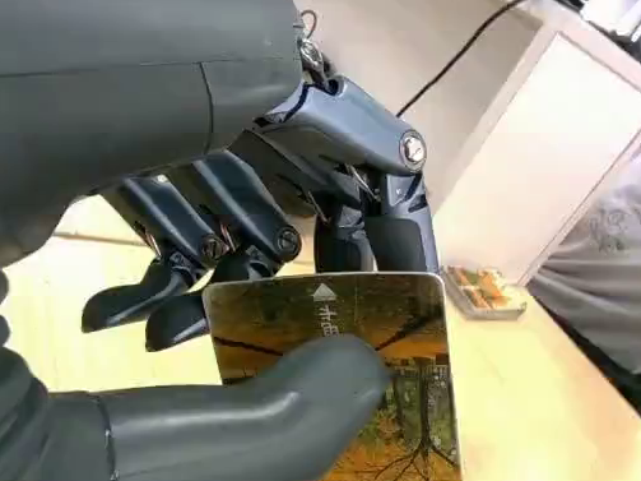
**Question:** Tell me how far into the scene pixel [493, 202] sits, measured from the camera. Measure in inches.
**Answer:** It's about 19.4 in away.

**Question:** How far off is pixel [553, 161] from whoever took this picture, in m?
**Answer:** That's 0.491 m.

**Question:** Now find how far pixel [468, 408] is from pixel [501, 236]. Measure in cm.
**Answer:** Around 20.2 cm, point to point.

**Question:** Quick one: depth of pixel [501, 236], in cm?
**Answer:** It's about 53.0 cm away.

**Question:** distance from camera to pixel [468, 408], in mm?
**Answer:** Roughly 389 mm.

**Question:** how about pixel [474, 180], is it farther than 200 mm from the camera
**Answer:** Yes.

